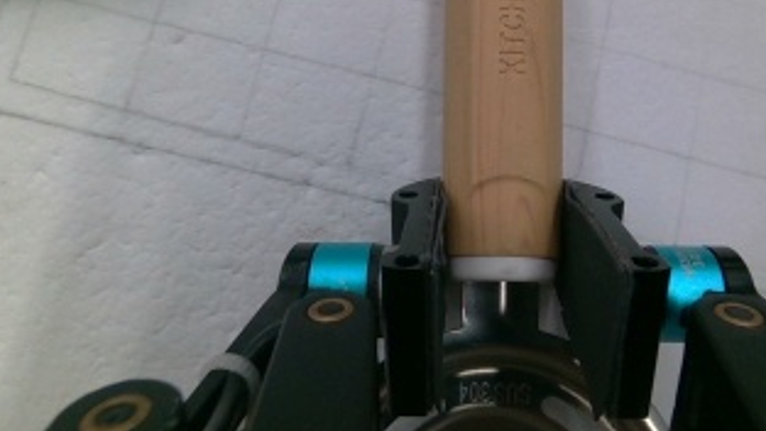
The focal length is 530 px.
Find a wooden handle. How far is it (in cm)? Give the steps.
Pixel: (502, 79)
Edge pixels: (446, 83), (561, 83)
Span in pixels = 561 - 446 = 115 px
Actual span ≈ 1.8 cm
Depth = focal length · actual span / span in pixels = 530 · 1.8 / 115 = 8.3 cm
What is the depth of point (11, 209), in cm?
10.4
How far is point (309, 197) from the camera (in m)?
0.108
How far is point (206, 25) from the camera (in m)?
0.111
